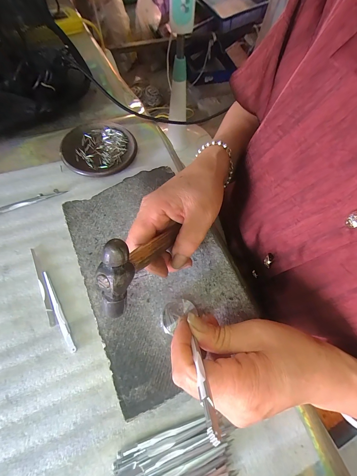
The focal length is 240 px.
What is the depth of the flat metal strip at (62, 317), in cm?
27.5
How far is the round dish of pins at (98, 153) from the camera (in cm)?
37.8
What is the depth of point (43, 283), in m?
0.284
